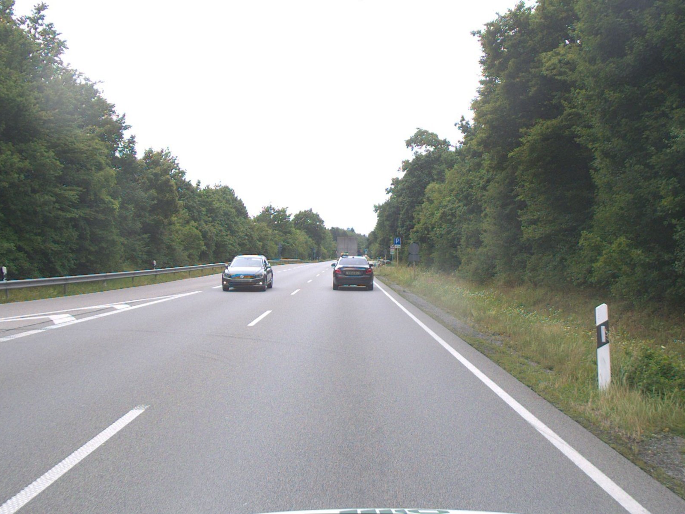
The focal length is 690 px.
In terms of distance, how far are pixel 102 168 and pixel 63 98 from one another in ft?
20.1

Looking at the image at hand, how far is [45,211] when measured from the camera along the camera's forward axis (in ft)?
99.9

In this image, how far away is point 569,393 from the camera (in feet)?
24.8

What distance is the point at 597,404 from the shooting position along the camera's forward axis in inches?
277

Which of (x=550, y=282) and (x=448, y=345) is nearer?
(x=448, y=345)

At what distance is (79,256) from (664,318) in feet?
100

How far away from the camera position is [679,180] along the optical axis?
13381mm

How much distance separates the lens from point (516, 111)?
22113 millimetres

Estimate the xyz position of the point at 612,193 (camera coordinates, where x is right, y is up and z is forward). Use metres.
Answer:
(6.01, 1.34, 15.23)

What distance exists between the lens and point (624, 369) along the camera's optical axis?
24.9ft

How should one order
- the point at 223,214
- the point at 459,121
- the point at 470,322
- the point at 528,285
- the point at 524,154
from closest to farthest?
the point at 470,322, the point at 524,154, the point at 528,285, the point at 459,121, the point at 223,214

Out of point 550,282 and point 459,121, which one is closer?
point 550,282

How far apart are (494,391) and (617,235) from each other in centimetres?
881

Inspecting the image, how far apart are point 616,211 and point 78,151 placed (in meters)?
27.7

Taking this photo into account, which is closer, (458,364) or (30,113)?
(458,364)

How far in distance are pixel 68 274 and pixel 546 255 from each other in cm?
2370

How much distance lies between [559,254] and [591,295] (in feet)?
8.66

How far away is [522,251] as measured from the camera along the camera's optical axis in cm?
2945

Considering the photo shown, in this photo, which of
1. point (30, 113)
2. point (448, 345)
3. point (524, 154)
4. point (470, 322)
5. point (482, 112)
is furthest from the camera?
point (30, 113)

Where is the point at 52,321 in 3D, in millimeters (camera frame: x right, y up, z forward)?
(-6518, -1386, 15677)

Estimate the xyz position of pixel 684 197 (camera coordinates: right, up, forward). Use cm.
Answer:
(630, 104, 1257)

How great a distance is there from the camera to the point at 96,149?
114 ft

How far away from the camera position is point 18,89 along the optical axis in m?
31.1
